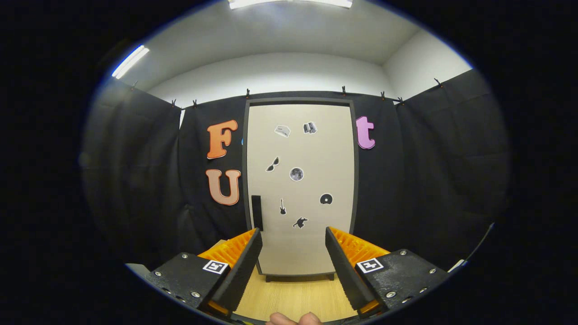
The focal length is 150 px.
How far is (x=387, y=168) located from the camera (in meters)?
1.041

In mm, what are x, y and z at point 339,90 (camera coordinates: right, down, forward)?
(421, -826, 1136)

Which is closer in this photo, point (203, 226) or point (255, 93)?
point (203, 226)

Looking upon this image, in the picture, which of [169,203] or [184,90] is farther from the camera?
[184,90]

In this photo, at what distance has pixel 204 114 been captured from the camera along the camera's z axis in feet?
3.395

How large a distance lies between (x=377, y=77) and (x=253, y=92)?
1.412 metres

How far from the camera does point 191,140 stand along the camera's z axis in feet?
3.302

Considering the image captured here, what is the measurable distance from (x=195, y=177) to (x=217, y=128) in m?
0.479

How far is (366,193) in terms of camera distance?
1.043m

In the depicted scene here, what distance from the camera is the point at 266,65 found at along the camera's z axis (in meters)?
1.150

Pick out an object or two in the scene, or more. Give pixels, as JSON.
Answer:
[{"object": "light wooden floor", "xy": [293, 296]}, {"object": "tall shoe cabinet", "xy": [300, 149]}, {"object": "dark vertical handle", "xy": [257, 212]}]

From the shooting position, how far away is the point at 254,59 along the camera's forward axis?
1149mm

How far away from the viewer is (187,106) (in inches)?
42.17

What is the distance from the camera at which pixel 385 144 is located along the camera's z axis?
3.441 feet

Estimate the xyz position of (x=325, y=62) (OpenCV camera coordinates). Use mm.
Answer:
(351, -1316, 1182)

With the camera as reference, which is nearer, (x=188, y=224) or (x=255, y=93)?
(x=188, y=224)

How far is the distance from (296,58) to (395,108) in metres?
1.180

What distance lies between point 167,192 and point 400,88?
2466 millimetres
